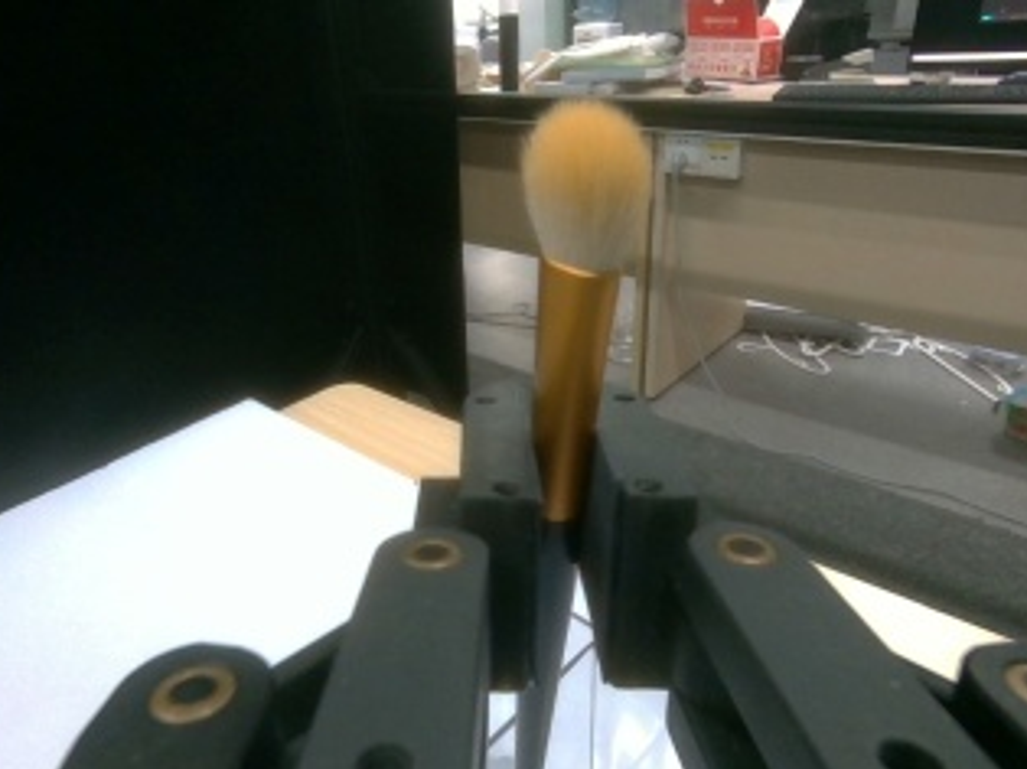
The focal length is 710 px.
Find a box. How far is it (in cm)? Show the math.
Pixel: (731, 53)
Opposite edges: (689, 40), (780, 40)
Span in pixels = 780 - 689 = 91 px
True span ≈ 20.4 cm
Distance from the camera = focal length × true span / span in pixels = 710 × 20.4 / 91 = 159.2 cm
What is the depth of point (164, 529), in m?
0.436
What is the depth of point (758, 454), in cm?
162.5
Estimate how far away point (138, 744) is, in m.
0.051
